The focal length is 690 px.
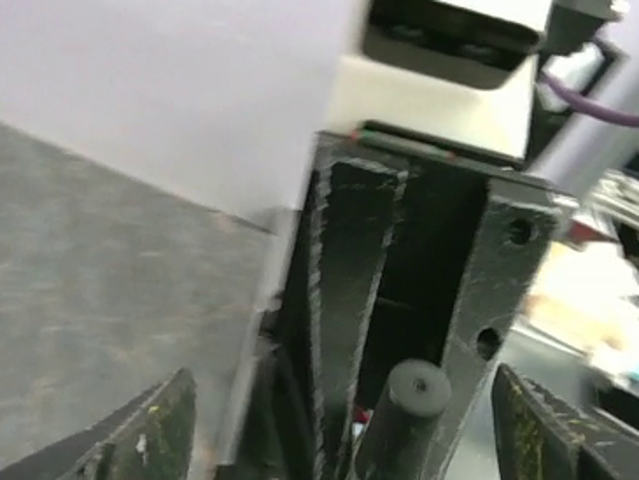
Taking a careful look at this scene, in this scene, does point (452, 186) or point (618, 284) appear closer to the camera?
point (452, 186)

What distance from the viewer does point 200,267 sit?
739 millimetres

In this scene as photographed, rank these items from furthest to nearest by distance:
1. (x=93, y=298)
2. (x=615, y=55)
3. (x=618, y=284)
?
(x=618, y=284)
(x=93, y=298)
(x=615, y=55)

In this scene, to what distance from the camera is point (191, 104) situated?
78.9cm

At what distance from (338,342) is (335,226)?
31 millimetres

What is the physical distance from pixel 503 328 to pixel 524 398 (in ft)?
0.234

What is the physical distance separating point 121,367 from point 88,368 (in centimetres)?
2.9

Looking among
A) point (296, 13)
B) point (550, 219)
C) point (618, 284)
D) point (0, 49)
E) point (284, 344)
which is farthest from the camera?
point (618, 284)

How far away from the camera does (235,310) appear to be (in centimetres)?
71.4

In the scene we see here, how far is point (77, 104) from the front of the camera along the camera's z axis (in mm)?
798

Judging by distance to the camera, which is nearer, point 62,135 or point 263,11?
point 263,11

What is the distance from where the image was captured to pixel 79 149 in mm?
794

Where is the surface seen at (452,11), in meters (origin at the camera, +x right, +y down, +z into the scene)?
(0.030, -0.051, 0.157)

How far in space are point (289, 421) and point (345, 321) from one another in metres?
0.051

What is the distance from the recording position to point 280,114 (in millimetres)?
790

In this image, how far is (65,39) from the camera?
0.758m

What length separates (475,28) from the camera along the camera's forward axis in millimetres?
163

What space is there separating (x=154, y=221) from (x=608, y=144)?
1.667ft

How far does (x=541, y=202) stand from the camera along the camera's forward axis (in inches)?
7.24

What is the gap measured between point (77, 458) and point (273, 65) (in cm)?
69.6

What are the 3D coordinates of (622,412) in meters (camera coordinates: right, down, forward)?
(0.388, 0.220, 0.844)

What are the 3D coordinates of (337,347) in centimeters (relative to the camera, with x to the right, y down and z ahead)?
(0.5, 2.9, 18.6)
